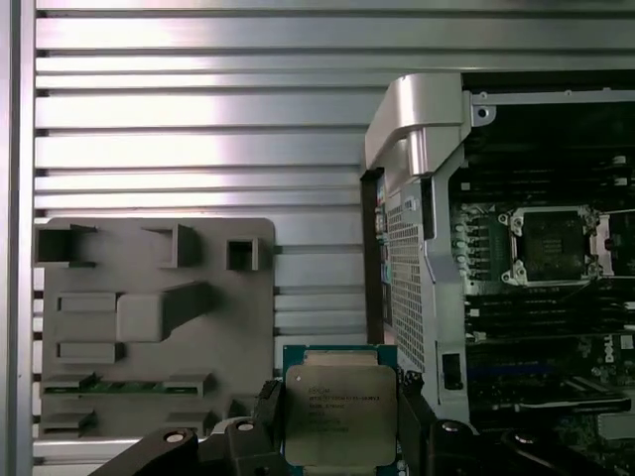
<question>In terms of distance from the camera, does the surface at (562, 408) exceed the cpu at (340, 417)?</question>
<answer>yes</answer>
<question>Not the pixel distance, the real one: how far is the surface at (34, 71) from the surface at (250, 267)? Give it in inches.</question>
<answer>11.4 inches</answer>
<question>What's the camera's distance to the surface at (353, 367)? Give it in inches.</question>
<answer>5.9 inches</answer>
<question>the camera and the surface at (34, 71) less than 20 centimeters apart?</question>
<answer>no</answer>
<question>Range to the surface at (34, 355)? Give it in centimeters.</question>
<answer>37.4 centimeters</answer>
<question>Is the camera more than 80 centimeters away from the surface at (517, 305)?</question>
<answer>no</answer>
